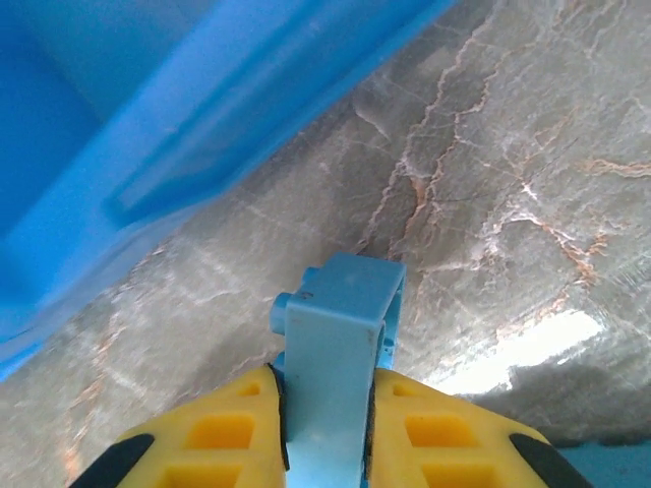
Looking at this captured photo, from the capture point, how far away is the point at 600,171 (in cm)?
9.8

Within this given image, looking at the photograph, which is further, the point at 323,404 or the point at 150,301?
the point at 150,301

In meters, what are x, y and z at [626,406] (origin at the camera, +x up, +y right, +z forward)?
(-0.048, 0.086, 0.114)

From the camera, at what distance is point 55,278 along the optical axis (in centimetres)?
7.5

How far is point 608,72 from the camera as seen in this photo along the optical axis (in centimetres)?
9.2

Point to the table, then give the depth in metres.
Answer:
(489,153), 0.103 metres

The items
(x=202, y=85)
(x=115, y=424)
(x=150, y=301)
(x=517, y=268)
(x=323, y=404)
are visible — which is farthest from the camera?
(x=115, y=424)

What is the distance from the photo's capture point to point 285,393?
0.271 feet

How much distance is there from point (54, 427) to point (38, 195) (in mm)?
136

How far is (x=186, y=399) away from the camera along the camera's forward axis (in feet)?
0.496

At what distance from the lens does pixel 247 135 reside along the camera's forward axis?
0.075 meters

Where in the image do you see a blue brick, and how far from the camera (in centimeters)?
(341, 324), 7.7 centimeters

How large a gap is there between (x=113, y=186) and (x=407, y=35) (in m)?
0.061

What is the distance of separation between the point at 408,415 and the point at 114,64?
121mm

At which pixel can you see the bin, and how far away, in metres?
(153, 153), 0.063 metres

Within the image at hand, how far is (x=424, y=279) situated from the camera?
117 mm

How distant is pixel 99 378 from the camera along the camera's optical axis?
0.159m

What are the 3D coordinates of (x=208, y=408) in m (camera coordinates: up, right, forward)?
(-0.030, -0.022, 0.071)

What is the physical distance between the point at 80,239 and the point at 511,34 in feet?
0.340

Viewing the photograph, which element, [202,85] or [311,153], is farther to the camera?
[311,153]
